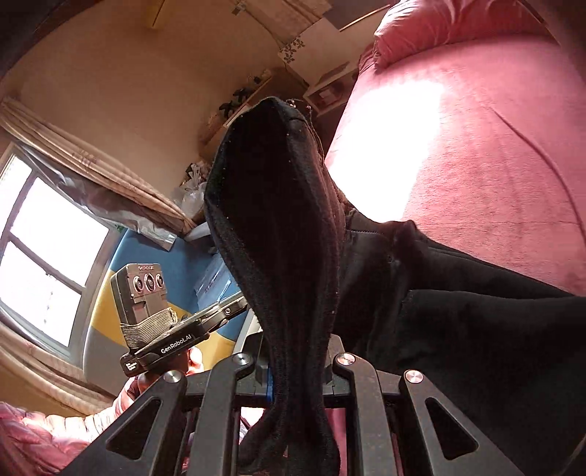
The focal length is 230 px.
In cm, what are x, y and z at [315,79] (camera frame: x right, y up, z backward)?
(23.0, 161.7, -160.9)

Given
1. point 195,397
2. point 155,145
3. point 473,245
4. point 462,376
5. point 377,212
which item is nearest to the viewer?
point 195,397

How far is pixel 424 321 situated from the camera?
0.19 metres

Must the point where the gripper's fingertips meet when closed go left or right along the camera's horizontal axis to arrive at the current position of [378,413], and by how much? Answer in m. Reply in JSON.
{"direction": "right", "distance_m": 0.026}

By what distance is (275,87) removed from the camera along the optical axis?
176.5 cm

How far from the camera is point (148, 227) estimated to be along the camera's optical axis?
1204 millimetres

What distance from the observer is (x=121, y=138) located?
4.006ft

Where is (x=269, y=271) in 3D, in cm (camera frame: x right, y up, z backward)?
(-0.8, -0.6, -8.0)

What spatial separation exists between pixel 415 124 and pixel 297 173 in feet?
1.55

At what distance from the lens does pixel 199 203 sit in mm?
1275

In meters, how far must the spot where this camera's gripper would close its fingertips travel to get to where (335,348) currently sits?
0.04

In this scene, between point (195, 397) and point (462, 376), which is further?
point (462, 376)

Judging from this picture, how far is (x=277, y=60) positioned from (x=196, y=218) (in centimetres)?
168.5

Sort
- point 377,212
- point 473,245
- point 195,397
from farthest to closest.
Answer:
point 377,212
point 473,245
point 195,397

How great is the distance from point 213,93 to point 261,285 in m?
2.44

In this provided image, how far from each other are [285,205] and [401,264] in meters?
0.21

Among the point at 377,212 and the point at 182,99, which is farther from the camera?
the point at 182,99

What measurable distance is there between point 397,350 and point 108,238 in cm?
181.9

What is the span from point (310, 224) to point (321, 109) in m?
2.01

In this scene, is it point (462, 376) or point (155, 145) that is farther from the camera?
point (155, 145)

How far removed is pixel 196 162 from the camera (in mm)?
1703

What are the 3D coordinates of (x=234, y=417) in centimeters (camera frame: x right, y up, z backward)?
(-1.8, -5.1, -5.7)

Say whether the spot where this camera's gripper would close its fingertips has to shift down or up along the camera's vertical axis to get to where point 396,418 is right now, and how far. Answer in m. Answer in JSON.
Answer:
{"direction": "down", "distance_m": 0.024}

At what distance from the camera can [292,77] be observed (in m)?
1.66

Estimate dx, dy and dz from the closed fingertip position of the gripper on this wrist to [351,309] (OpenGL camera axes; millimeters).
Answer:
(71, -27, -126)

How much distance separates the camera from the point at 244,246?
79 mm

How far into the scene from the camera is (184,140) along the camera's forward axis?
1614mm
